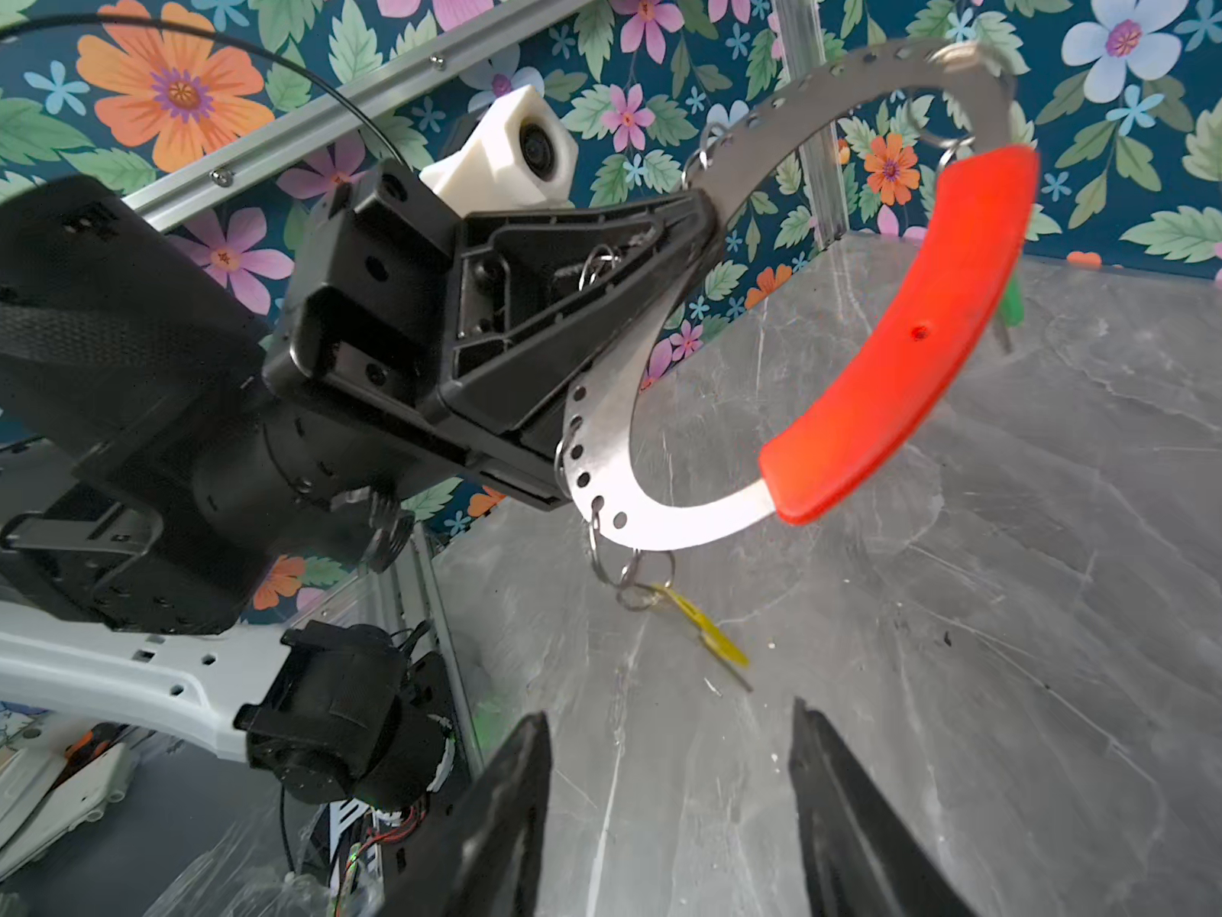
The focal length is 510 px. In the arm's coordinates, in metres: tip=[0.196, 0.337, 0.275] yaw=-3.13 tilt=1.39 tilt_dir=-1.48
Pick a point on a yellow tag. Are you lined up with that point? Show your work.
Yellow tag: at (712, 644)
Where the gripper would land if lowered straight down: below the picture
Gap right in the picture ≈ -0.059 m
Gap up in the picture ≈ 0.175 m
Picture right, in the arm's axes = (cos(yaw), sin(yaw)) = (cos(-3.13), sin(-3.13)) = (-1.000, -0.012)
Picture up, in the arm's axes = (-sin(yaw), cos(yaw)) = (0.012, -1.000)
Move = gap right × picture right + gap up × picture up = -0.059 × (-1.000, -0.012) + 0.175 × (0.012, -1.000) = (0.061, -0.174) m
Target = tip + move = (0.196, 0.337) + (0.061, -0.174) = (0.257, 0.163) m
Distance to move = √(0.061² + (-0.174)²) = 0.184 m
Lined up (within 0.02 m)? 0.184 ≥ 0.02, so no
